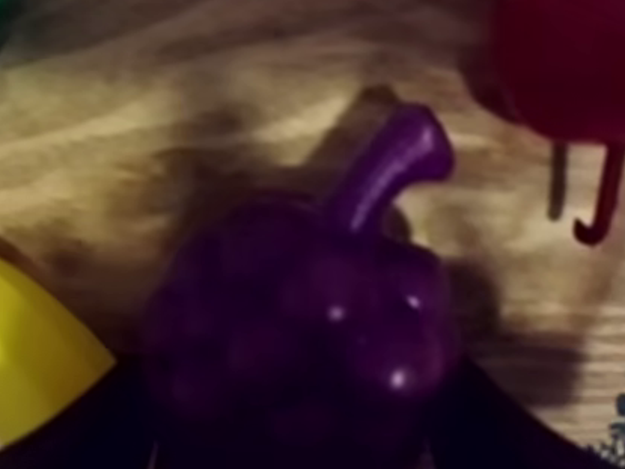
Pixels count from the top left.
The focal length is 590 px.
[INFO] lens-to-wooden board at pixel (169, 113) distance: 131 millimetres
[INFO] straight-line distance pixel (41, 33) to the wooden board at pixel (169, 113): 40 millimetres
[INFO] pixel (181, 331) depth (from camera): 104 millimetres
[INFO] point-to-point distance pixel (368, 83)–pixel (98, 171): 67 millimetres
